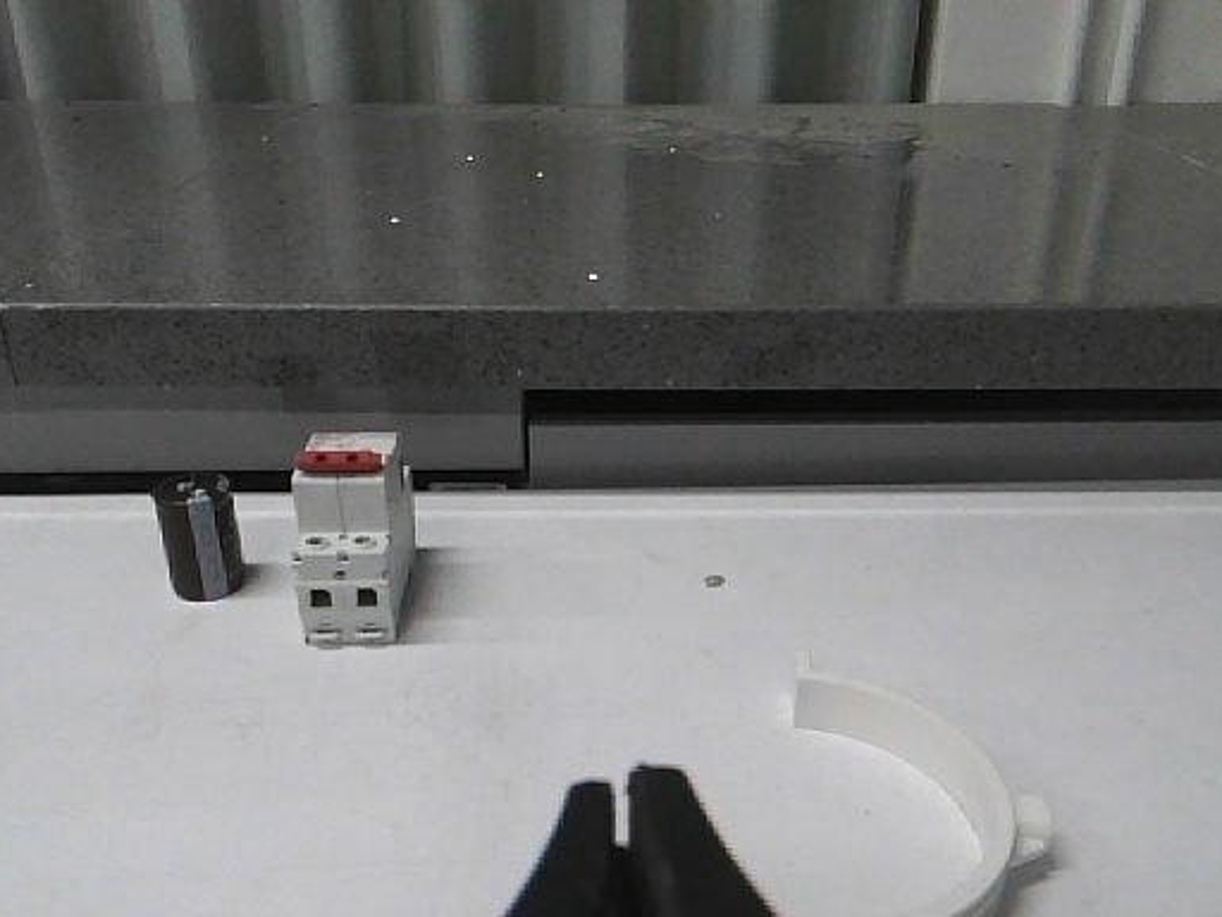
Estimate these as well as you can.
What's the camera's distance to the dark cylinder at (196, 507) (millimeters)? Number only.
476

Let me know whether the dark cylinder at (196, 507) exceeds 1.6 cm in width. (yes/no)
yes

